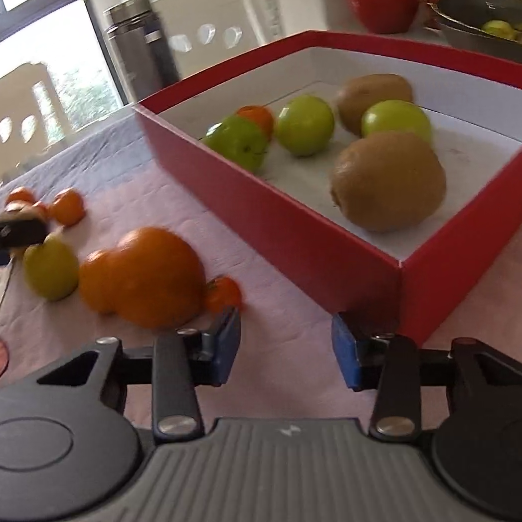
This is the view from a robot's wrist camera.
[request] Which sits closer to the camera, the brown fruit at (387,178) or the red box, in this frame?
[reply] The brown fruit
[request] Let me know whether the brown fruit at (387,178) exceeds 50 mm in width. (Y/N)
[reply] Y
